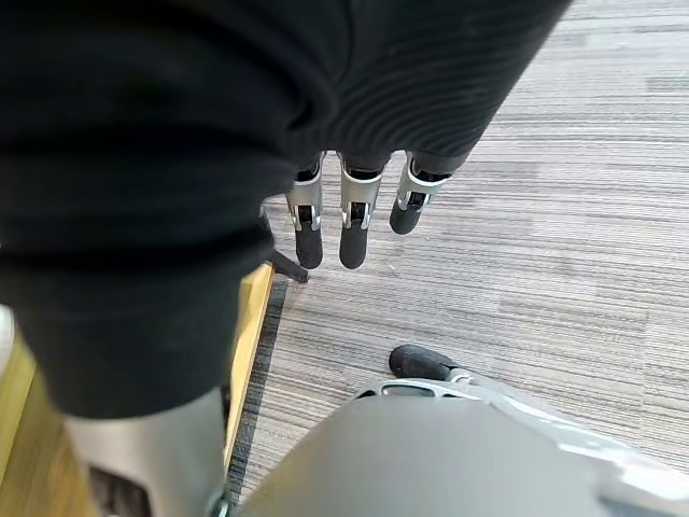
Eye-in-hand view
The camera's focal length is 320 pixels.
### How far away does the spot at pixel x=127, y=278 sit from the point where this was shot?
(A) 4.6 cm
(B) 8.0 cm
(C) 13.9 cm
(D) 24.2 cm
(A)

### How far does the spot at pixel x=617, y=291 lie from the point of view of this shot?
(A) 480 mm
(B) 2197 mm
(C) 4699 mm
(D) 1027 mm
(A)

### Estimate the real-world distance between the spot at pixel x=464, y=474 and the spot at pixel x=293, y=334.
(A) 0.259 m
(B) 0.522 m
(B)

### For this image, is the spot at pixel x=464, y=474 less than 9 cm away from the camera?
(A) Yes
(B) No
(B)

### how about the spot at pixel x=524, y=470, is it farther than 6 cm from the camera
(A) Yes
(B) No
(A)

